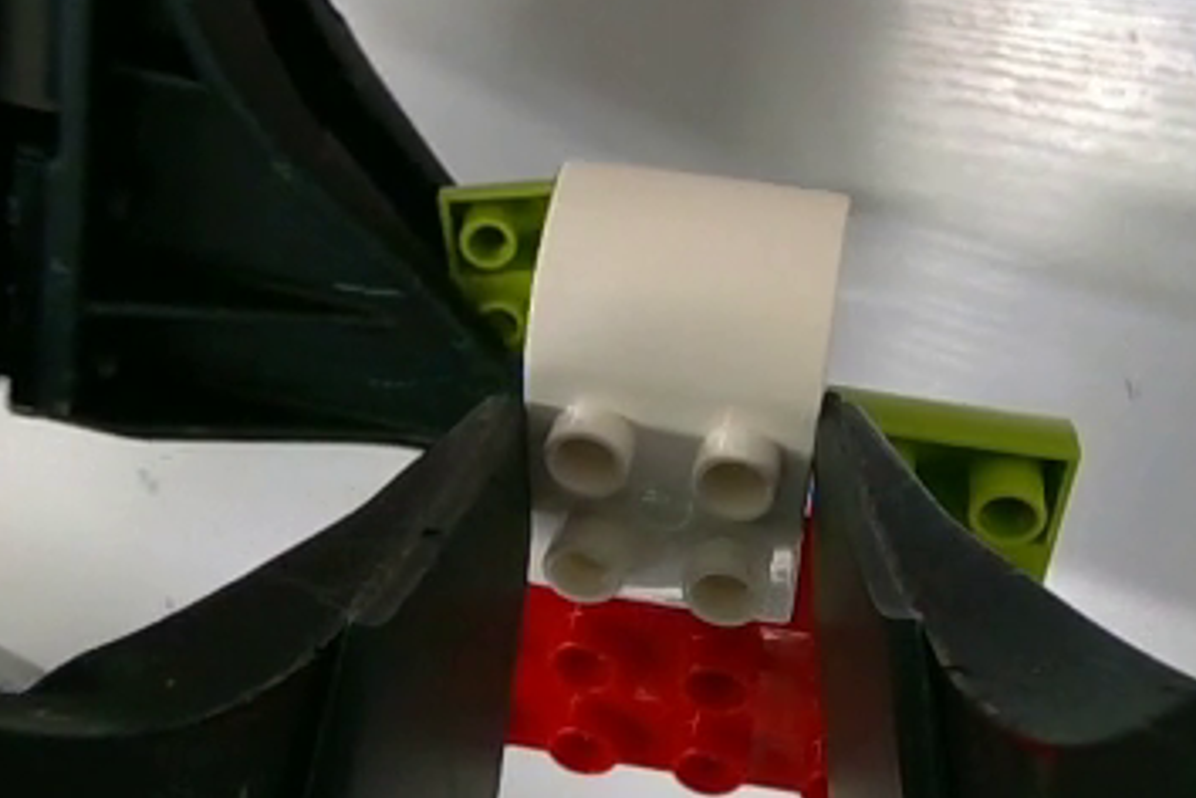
If a scanner read this picture from top to bottom, which of the flat yellow-green lego at pixel <988, 471> or the red lego at pixel <667, 691> would get scanned last?

the red lego

On a mirror-reversed display of this view, which side of the flat yellow-green lego at pixel <988, 471> would the red lego at pixel <667, 691> show up on, right or left?

right

Leave the leftmost of the two items and take the other. Which one gets taken, the flat yellow-green lego at pixel <988, 471> or the white curved lego at pixel <687, 346>?

the flat yellow-green lego

Reading the image line by line, starting at the top like a page of text, which of the red lego at pixel <667, 691> or the white curved lego at pixel <687, 346> comes later?

the red lego

Scanning this photo from bottom to top, which do you reach first, the flat yellow-green lego at pixel <988, 471> or the white curved lego at pixel <687, 346>?

the flat yellow-green lego

